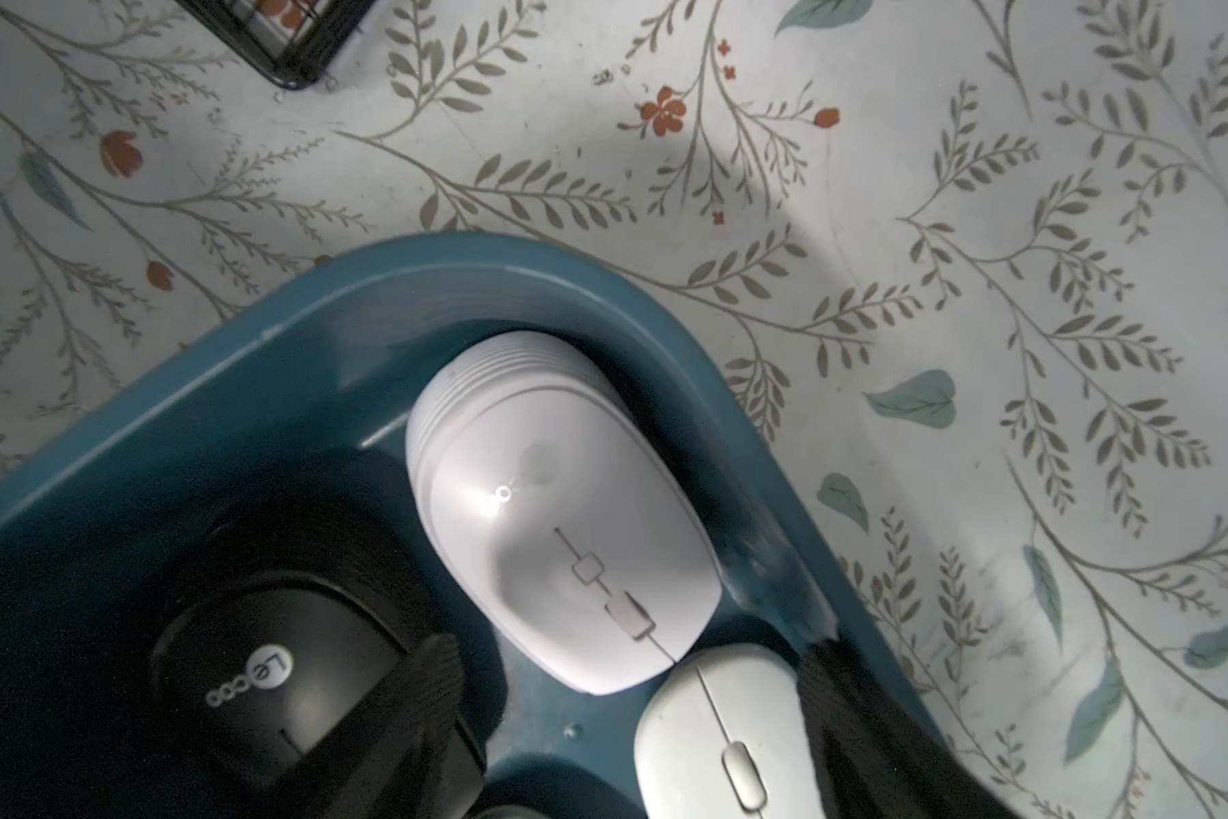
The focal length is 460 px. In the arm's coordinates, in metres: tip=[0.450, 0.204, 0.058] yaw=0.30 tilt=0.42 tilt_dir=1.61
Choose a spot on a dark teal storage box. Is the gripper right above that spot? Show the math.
Dark teal storage box: at (307, 377)
Where the gripper would land: (619, 562)
Error right in the picture ≈ -0.065 m
Error up in the picture ≈ 0.055 m
Picture right, in the arm's axes = (cos(yaw), sin(yaw)) = (cos(0.30), sin(0.30)) = (0.955, 0.296)
Picture up, in the arm's axes = (-sin(yaw), cos(yaw)) = (-0.296, 0.955)
Move = error right * picture right + error up * picture up = -0.065 * (0.955, 0.296) + 0.055 * (-0.296, 0.955) = (-0.078, 0.033) m
Target = tip + move = (0.450, 0.204) + (-0.078, 0.033) = (0.372, 0.237) m
Distance to move = sqrt((-0.078)^2 + 0.033^2) = 0.085 m
Lined up (within 0.02 m)? 0.085 >= 0.02, so no
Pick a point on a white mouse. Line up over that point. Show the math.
White mouse: at (725, 763)
Where the gripper would land: (619, 562)
Error right in the picture ≈ 0.027 m
Error up in the picture ≈ -0.039 m
Picture right, in the arm's axes = (cos(yaw), sin(yaw)) = (cos(0.30), sin(0.30)) = (0.955, 0.296)
Picture up, in the arm's axes = (-sin(yaw), cos(yaw)) = (-0.296, 0.955)
Move = error right * picture right + error up * picture up = 0.027 * (0.955, 0.296) + (-0.039) * (-0.296, 0.955) = (0.037, -0.029) m
Target = tip + move = (0.450, 0.204) + (0.037, -0.029) = (0.487, 0.175) m
Distance to move = sqrt(0.037^2 + (-0.029)^2) = 0.047 m
Lined up to begin with (within 0.02 m)? 0.047 >= 0.02, so no
